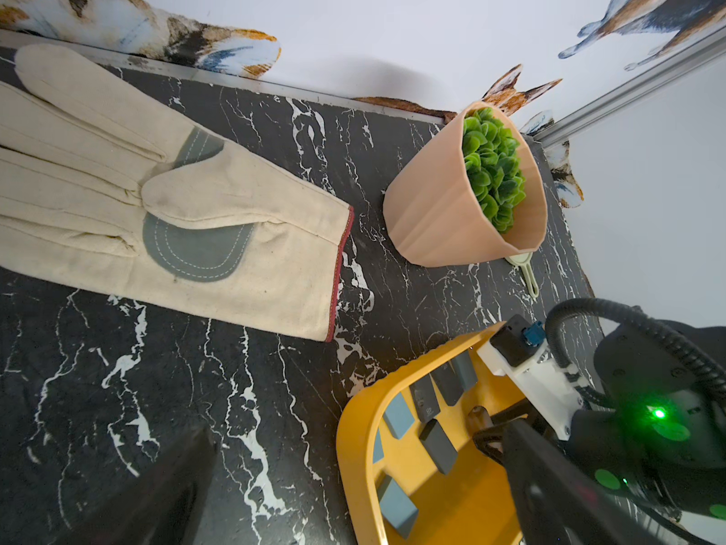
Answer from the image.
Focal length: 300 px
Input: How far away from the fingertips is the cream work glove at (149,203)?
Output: 20.1 cm.
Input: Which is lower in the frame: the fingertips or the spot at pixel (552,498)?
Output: The spot at pixel (552,498).
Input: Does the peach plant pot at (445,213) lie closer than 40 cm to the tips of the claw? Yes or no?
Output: Yes.
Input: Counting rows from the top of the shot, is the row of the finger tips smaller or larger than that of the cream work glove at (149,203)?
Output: Larger.
